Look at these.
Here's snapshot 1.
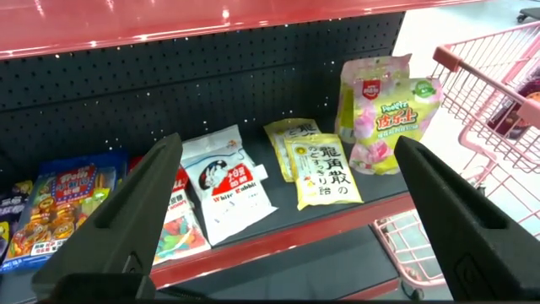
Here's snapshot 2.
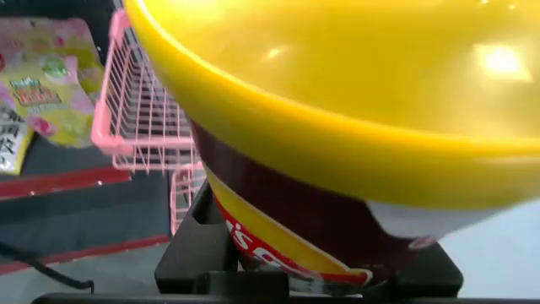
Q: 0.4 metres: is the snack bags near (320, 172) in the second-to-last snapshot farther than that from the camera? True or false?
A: True.
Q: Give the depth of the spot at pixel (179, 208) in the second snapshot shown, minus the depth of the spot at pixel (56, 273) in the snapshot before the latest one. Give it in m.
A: 0.877
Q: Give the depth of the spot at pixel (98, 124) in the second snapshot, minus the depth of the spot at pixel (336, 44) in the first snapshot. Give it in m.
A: -0.235
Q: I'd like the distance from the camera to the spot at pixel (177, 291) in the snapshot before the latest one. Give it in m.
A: 0.802
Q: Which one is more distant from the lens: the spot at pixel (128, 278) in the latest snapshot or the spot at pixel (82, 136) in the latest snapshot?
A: spot at pixel (128, 278) in the latest snapshot
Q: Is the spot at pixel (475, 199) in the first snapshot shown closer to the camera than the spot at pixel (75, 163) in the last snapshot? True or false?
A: True.
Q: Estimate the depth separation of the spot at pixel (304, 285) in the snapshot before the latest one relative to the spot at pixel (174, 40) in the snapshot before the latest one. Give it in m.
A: 0.307
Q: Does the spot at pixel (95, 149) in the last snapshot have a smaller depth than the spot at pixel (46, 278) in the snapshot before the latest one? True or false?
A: False.
